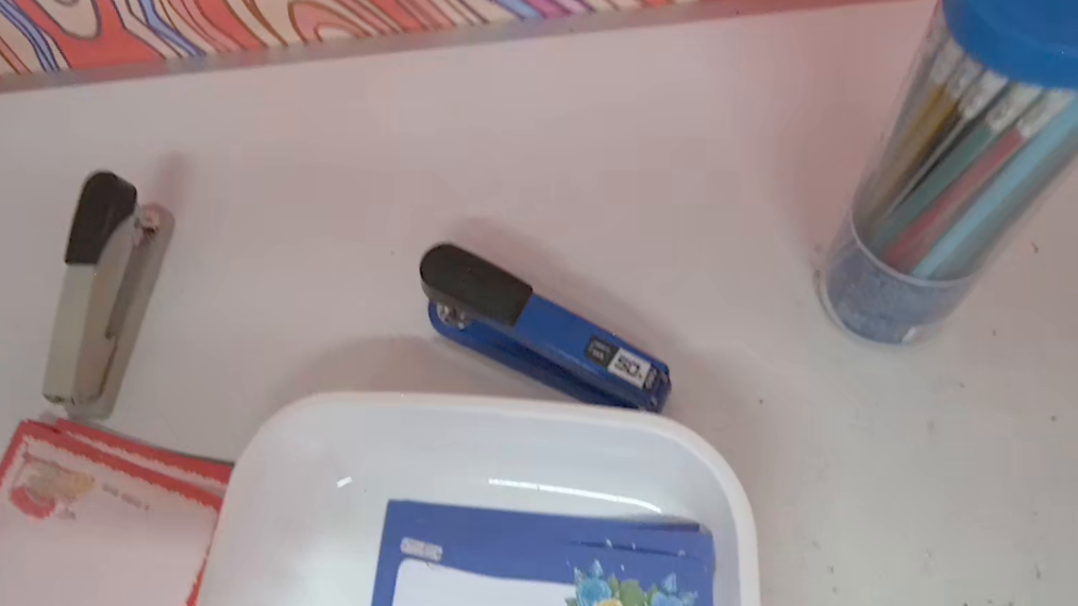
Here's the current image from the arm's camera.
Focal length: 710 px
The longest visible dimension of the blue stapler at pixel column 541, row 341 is 15 cm.
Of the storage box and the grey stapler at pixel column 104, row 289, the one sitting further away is the grey stapler.
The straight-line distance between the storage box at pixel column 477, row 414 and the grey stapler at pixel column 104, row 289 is 28 cm.
